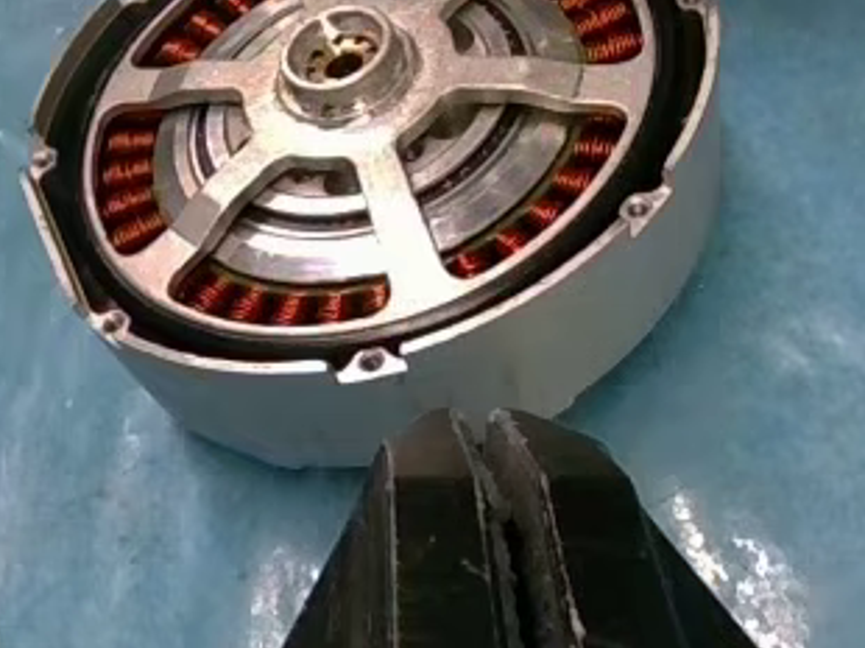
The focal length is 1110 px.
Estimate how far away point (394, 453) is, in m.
0.084
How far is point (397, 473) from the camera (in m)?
0.081
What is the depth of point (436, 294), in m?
0.127
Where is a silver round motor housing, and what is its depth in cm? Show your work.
Pixel: (372, 171)
Edge pixels: (45, 242), (716, 72)
Apparent size = √((716 - 45)² + (242 - 72)²) = 692 px
True size ≈ 8.6 cm
Depth = focal length × true size / apparent size = 1110 × 8.6 / 692 = 13.8 cm
